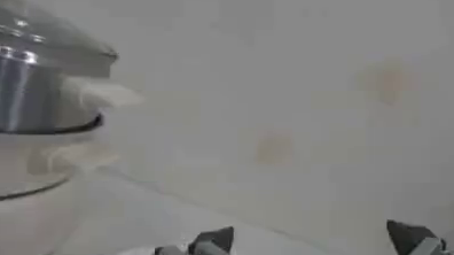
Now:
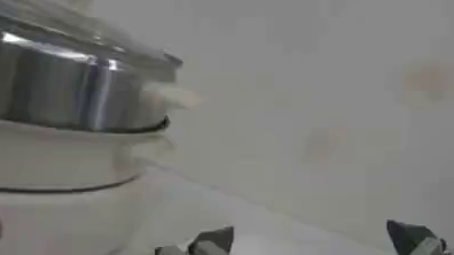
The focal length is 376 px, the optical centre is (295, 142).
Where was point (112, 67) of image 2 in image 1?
[30, 60]
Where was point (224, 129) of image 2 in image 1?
[173, 128]
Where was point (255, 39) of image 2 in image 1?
[207, 35]
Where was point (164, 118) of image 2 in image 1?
[96, 117]
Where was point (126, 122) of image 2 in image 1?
[48, 122]
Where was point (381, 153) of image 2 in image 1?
[335, 155]
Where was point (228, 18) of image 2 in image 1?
[179, 13]
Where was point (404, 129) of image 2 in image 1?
[358, 131]
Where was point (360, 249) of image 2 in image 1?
[313, 253]
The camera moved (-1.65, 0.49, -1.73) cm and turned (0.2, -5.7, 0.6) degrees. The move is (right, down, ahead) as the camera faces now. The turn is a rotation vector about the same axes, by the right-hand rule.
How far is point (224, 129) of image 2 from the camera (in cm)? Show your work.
Match in image 1: (173, 128)
Lens distortion: small
With the camera's turn undone = (173, 128) rotated by (-0.2, 5.7, -0.6) degrees = (213, 131)
Shift in x = 213 - 224 = -11 px
Pixels from centre = 213 - 295 = -82 px
Depth = (focal length * move right - pixels from centre * move ahead) / shift = (376 * (-1.65) - (-82) * (-1.73)) / (-11) = (-620.4 - 141.86) / (-11) = -762.26 / (-11) = 69.3 cm
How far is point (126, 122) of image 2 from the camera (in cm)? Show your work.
Match in image 1: (48, 122)
Lens distortion: small
With the camera's turn undone = (48, 122) rotated by (-0.2, 5.7, -0.6) degrees = (98, 127)
Shift in x = 98 - 126 = -28 px
Pixels from centre = 98 - 295 = -197 px
Depth = (focal length * move right - pixels from centre * move ahead) / shift = (376 * (-1.65) - (-197) * (-1.73)) / (-28) = (-620.4 - 340.81) / (-28) = -961.21 / (-28) = 34.3 cm
